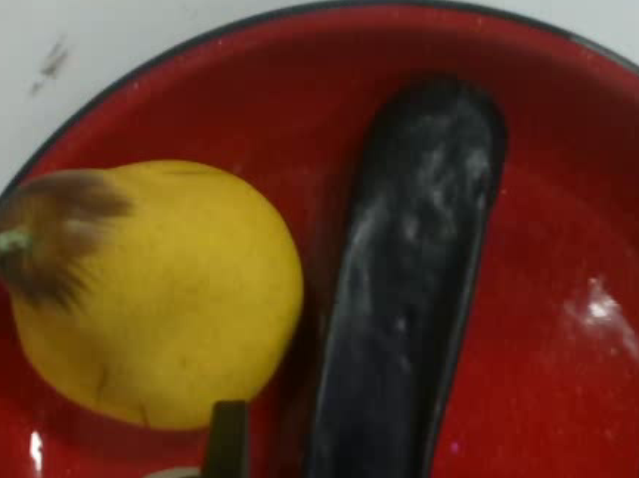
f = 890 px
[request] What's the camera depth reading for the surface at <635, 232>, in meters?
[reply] 0.262
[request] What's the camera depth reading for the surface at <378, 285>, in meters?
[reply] 0.246
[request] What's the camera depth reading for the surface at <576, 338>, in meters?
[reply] 0.262
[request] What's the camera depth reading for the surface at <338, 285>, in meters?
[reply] 0.248
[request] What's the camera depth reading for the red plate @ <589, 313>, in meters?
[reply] 0.263
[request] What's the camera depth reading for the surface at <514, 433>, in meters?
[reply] 0.258
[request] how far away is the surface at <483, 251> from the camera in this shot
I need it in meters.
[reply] 0.269
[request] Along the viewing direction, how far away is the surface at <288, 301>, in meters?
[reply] 0.240
